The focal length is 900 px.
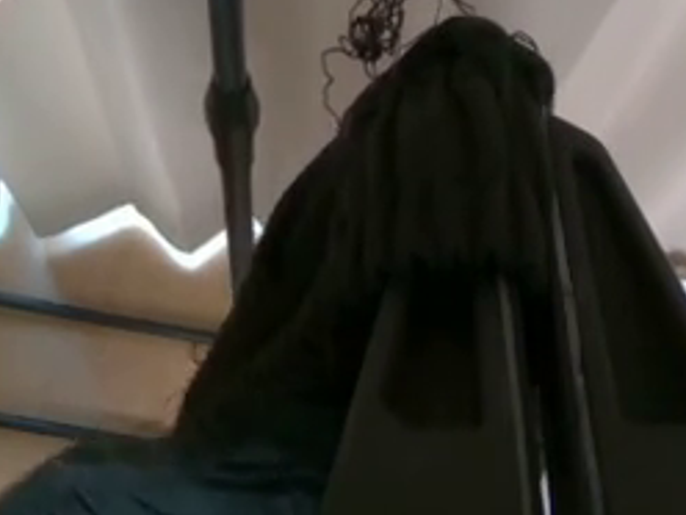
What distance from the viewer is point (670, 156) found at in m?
0.876

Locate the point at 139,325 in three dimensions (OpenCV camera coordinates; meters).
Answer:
(-0.288, 0.095, 1.348)

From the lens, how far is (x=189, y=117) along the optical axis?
1.025 meters

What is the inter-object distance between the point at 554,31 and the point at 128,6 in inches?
15.11

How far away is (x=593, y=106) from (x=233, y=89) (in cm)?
43.3

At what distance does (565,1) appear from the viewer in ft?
2.302

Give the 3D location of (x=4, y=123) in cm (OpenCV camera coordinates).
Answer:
(-38.6, -15.7, 106.9)

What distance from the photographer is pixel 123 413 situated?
130.4 cm

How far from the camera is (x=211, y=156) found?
1131 mm

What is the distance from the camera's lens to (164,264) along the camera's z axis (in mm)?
1398

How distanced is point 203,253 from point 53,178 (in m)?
0.266

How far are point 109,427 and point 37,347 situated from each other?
0.520ft

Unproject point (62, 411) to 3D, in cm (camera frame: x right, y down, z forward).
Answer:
(-38.0, 20.8, 130.1)

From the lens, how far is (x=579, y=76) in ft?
2.531

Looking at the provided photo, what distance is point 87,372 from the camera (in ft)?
4.344

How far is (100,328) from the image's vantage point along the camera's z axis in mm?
1351
